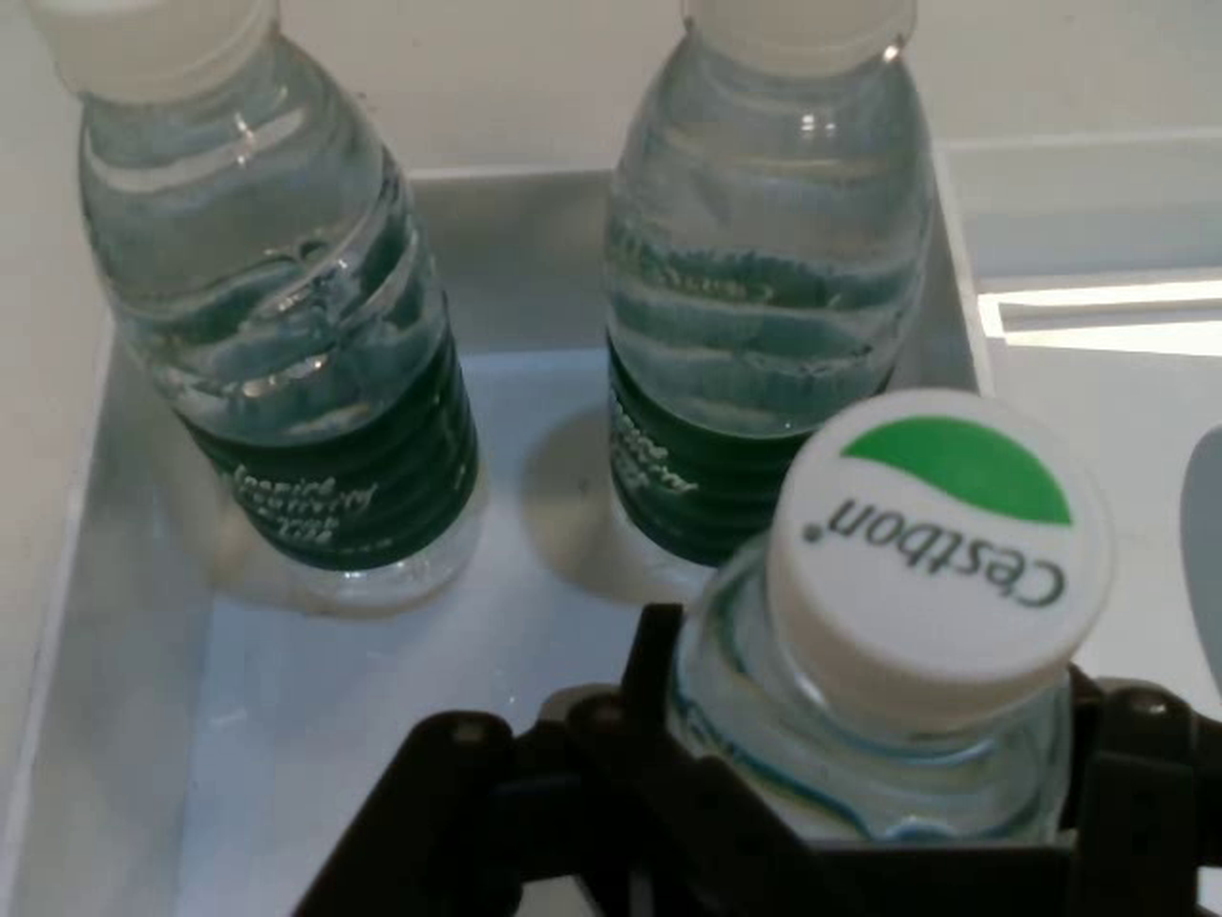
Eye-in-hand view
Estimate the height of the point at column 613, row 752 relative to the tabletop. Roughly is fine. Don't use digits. seven inches
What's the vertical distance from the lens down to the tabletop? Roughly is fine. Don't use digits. twelve inches
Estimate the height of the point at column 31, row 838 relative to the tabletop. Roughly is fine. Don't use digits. three inches
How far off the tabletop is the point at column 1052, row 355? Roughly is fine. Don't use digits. three inches
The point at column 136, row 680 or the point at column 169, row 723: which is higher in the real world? the point at column 136, row 680
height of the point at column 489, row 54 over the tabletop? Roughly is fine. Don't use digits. zero inches
